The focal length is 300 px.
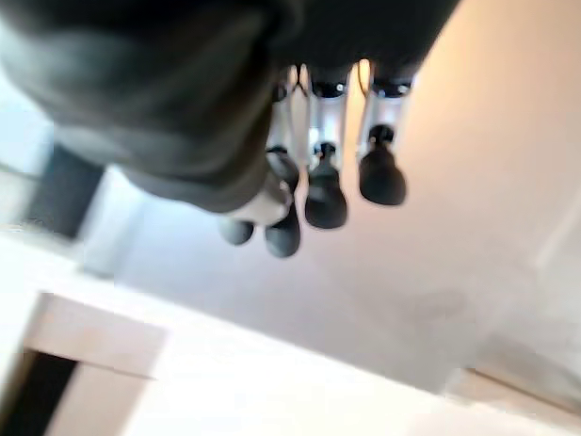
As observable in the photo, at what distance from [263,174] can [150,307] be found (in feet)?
0.60

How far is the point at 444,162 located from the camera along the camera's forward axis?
0.802 ft

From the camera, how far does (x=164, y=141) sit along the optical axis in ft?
0.18

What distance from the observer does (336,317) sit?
24.3 cm

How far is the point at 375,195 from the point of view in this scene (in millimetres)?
117

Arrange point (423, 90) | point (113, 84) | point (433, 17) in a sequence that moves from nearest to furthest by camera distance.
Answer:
point (113, 84)
point (433, 17)
point (423, 90)

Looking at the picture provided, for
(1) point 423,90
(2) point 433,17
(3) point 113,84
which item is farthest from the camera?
(1) point 423,90

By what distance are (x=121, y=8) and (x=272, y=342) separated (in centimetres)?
25.2

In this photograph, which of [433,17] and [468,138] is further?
[468,138]

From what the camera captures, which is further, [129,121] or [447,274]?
[447,274]

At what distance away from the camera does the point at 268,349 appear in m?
0.25

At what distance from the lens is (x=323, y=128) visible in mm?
129

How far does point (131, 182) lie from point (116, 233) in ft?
0.48

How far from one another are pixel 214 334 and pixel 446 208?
8.65 inches

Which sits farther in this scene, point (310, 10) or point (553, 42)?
point (553, 42)

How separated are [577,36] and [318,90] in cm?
28.2

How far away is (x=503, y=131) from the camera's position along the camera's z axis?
25.2 centimetres

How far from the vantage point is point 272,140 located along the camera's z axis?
0.373 feet

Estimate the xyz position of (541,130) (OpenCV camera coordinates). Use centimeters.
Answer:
(20.9, -7.2, 25.8)

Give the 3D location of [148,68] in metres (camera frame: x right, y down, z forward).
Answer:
(-0.020, -0.021, 0.043)

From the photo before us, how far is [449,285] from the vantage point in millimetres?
260

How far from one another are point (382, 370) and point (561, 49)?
11.91 inches

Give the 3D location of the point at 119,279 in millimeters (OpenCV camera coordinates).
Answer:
(-119, 43, 202)
